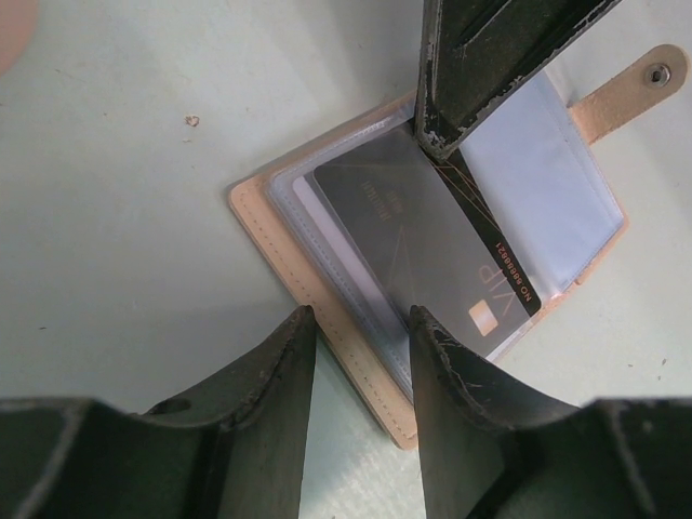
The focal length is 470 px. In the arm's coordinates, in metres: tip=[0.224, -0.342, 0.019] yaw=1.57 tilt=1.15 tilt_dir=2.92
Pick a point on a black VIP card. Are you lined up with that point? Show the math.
Black VIP card: at (439, 258)
Where the gripper would land if lowered vertically: (358, 317)
Offset right in the picture ≈ 0.028 m
Offset up in the picture ≈ 0.021 m
Picture right, in the arm's axes = (cos(yaw), sin(yaw)) = (cos(1.57), sin(1.57)) = (0.001, 1.000)
Picture up, in the arm's axes = (-sin(yaw), cos(yaw)) = (-1.000, 0.001)
Move = offset right * picture right + offset up * picture up = 0.028 * (0.001, 1.000) + 0.021 * (-1.000, 0.001) = (-0.021, 0.028) m
Goal = tip + move = (0.224, -0.342) + (-0.021, 0.028) = (0.203, -0.314) m
Distance to move = sqrt((-0.021)^2 + 0.028^2) = 0.035 m
Lined up (within 0.02 m)? 0.035 >= 0.02, so no
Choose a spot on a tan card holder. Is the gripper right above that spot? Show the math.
Tan card holder: at (649, 81)
Where the gripper would land if lowered vertically: (358, 317)
Offset right in the picture ≈ 0.117 m
Offset up in the picture ≈ 0.099 m
Picture right, in the arm's axes = (cos(yaw), sin(yaw)) = (cos(1.57), sin(1.57)) = (0.001, 1.000)
Picture up, in the arm's axes = (-sin(yaw), cos(yaw)) = (-1.000, 0.001)
Move = offset right * picture right + offset up * picture up = 0.117 * (0.001, 1.000) + 0.099 * (-1.000, 0.001) = (-0.099, 0.117) m
Goal = tip + move = (0.224, -0.342) + (-0.099, 0.117) = (0.125, -0.225) m
Distance to move = sqrt((-0.099)^2 + 0.117^2) = 0.153 m
Lined up (within 0.02 m)? 0.153 >= 0.02, so no
